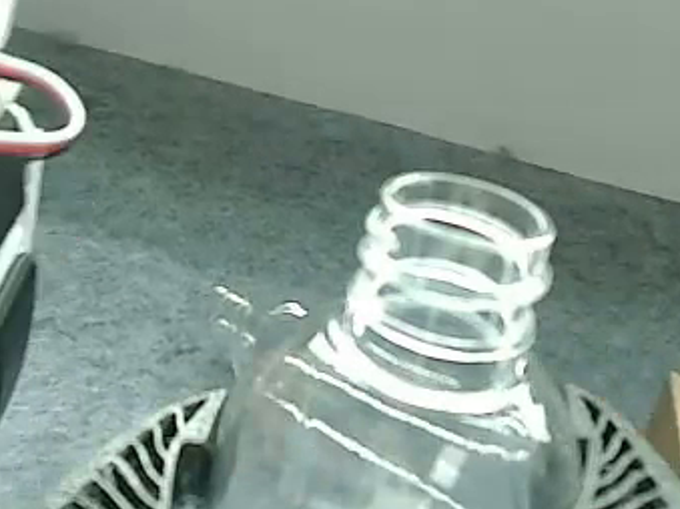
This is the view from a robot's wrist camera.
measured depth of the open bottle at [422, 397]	4 inches.
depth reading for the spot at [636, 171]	18 inches.
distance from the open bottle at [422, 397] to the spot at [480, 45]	14 inches.
